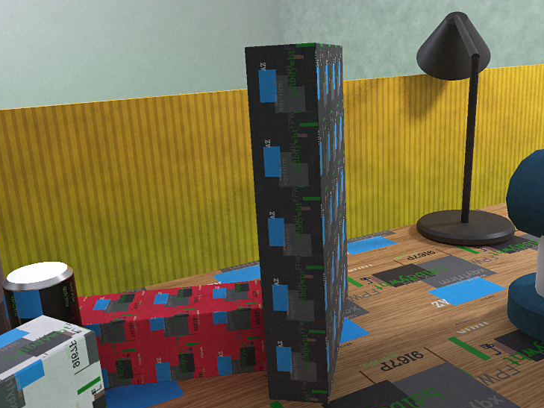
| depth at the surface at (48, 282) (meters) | 0.420 |
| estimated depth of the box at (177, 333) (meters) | 0.501 |
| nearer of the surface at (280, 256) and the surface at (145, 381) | surface at (280, 256) |
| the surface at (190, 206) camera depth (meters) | 0.935 |
